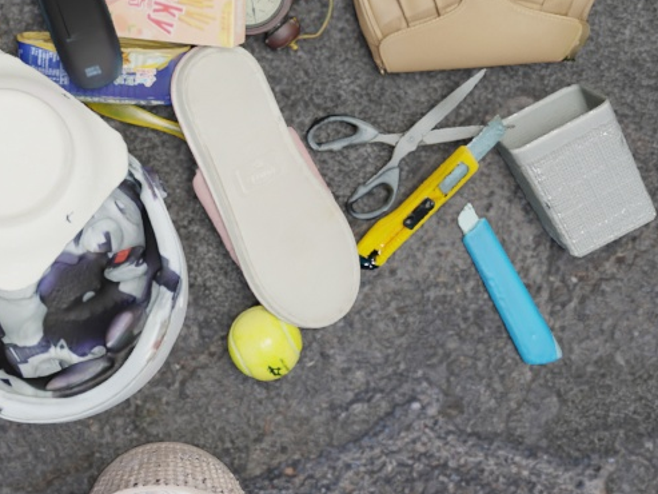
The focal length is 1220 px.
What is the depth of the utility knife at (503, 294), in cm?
109.1
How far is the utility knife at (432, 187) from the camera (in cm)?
105.4
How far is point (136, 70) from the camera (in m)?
1.022
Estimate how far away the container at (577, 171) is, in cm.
104.0
